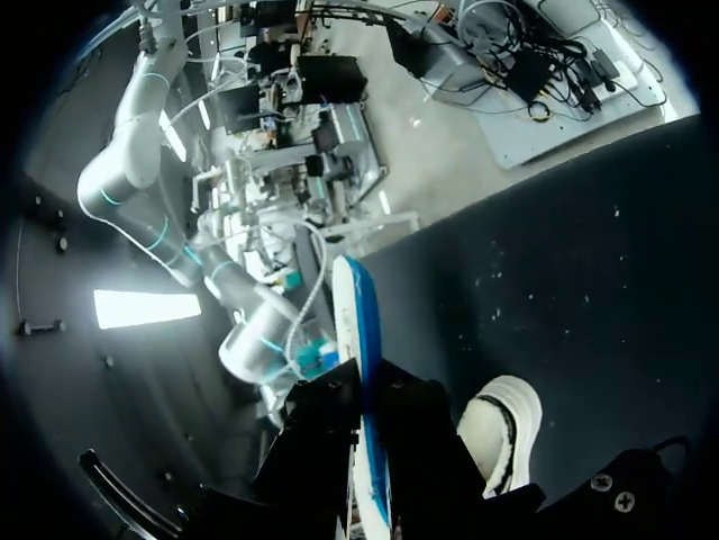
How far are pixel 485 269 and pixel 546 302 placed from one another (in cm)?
7.1

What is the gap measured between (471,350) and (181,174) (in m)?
5.358

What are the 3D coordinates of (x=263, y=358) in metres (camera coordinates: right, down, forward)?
(-0.181, 0.144, 0.374)

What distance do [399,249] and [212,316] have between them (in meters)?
5.554

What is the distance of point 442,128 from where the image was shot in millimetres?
1018

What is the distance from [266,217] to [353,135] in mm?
2818

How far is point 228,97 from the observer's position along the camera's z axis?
125.3 centimetres

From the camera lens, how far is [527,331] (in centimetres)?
17.3

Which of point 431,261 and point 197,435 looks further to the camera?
point 197,435

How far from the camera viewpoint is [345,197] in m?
2.505

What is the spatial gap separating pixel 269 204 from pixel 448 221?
12.614ft

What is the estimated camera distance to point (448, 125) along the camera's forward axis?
966 millimetres

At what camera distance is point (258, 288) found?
425mm

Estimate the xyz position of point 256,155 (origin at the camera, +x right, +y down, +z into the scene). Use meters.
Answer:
(-0.912, -1.005, 1.645)

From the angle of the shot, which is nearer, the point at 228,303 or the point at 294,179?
the point at 228,303

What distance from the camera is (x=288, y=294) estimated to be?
2.280 metres

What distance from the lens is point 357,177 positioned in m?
2.003

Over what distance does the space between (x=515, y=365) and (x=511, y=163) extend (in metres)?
0.817

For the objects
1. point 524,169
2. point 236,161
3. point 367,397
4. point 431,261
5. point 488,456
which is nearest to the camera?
point 367,397

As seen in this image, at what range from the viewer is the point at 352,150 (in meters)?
1.744

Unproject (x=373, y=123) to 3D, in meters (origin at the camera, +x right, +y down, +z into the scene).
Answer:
(0.058, -1.222, 1.613)

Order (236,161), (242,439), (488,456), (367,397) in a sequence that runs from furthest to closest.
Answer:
(242,439), (236,161), (488,456), (367,397)
